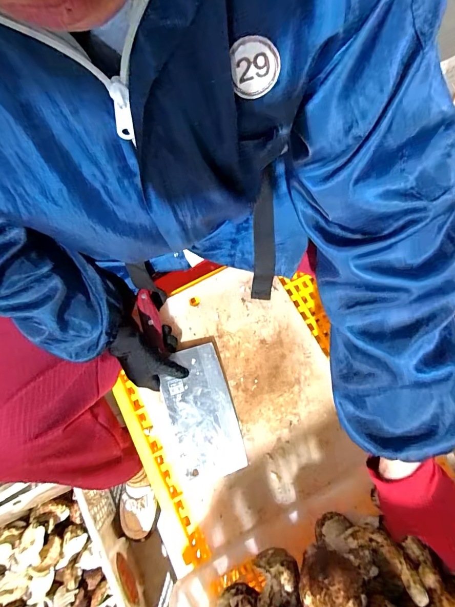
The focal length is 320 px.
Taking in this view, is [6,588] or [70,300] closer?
[70,300]

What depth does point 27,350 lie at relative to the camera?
0.391m

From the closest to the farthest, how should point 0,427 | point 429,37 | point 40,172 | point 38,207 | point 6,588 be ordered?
point 429,37
point 40,172
point 38,207
point 0,427
point 6,588

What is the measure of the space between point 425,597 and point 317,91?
18.89 inches

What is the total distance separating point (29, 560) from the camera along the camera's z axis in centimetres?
63.3

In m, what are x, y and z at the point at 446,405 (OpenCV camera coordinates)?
(0.196, 0.091, 0.282)

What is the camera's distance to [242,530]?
43.9 cm

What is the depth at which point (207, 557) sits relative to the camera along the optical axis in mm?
437

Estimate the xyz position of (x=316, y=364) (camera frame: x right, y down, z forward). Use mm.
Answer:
(141, 96, 498)

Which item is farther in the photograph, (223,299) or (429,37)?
(223,299)

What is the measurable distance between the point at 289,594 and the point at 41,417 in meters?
0.355

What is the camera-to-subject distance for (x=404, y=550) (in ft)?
1.204

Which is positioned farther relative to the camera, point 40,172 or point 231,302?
point 231,302

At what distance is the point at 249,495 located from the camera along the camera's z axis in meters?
0.452

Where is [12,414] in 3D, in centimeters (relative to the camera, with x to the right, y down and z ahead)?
(-25.1, 13.0, 36.8)

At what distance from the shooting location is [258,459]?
18.35 inches

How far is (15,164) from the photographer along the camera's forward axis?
0.190 meters

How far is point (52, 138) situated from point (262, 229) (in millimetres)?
314

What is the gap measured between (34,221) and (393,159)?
262 millimetres

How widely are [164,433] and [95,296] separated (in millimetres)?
229

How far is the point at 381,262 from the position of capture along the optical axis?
0.840 feet

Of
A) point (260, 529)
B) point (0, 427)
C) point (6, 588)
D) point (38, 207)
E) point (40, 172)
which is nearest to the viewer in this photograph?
point (40, 172)

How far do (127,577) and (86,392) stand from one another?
440mm
